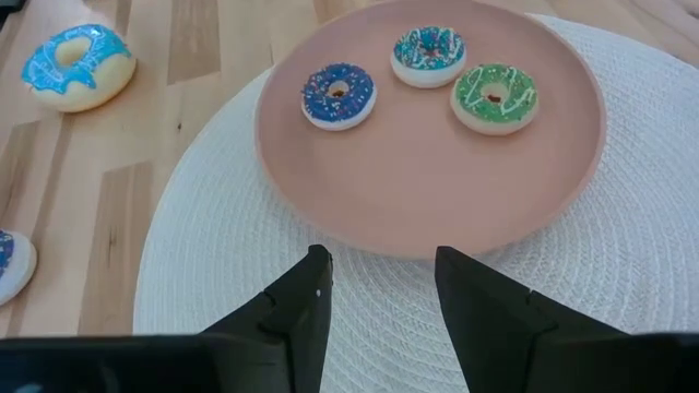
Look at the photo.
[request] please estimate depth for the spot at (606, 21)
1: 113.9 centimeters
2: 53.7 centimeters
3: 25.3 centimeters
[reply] 3: 25.3 centimeters
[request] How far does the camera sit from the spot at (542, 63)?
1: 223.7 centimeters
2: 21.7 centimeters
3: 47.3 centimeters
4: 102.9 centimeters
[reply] 2: 21.7 centimeters
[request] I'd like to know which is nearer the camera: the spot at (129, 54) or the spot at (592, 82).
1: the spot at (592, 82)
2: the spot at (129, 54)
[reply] 1: the spot at (592, 82)
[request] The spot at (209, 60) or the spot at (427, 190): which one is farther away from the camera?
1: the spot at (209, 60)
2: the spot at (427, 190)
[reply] 1: the spot at (209, 60)
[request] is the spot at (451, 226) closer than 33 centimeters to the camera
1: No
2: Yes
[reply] 2: Yes
